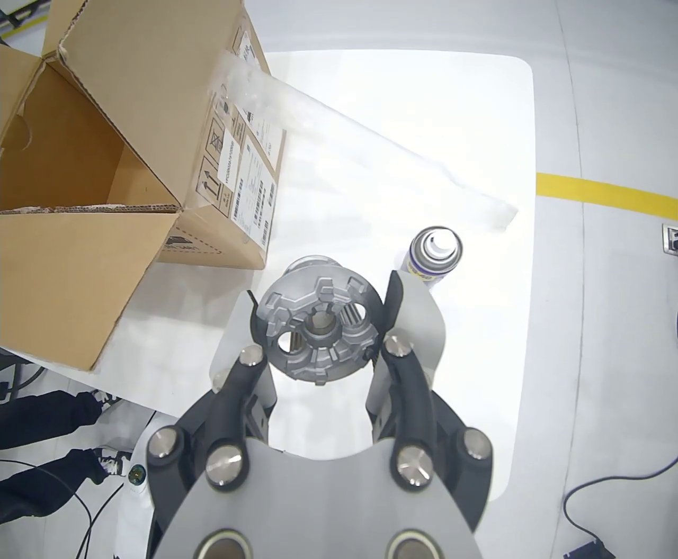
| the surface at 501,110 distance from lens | 13 inches. |
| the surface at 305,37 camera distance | 48 inches. |
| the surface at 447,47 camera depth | 43 inches. |
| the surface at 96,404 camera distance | 36 inches. |
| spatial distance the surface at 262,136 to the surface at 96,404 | 46 inches. |
